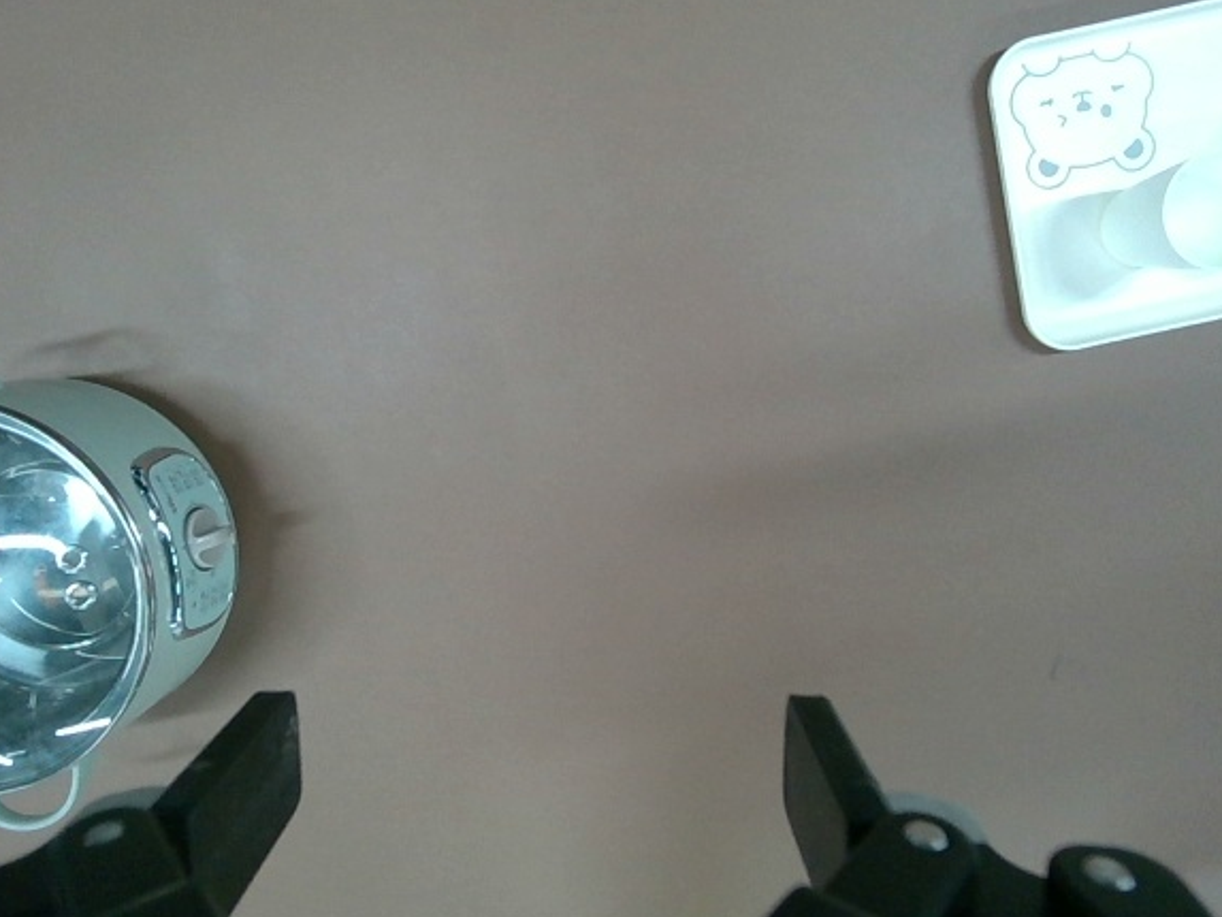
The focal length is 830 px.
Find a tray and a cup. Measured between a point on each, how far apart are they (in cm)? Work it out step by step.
Tray: at (1067, 291), depth ≈ 59.7 cm
Cup: at (1206, 216), depth ≈ 50.8 cm
Offset in the image plane ≈ 4.7 cm
Depth offset = 59.7 − 50.8 = 8.9 cm
Distance = √(offset in the image plane² + depth offset²) = √(4.7² + 8.9²) = 10.1 cm
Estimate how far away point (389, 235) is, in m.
0.594
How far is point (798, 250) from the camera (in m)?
0.597
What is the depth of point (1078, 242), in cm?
59.4
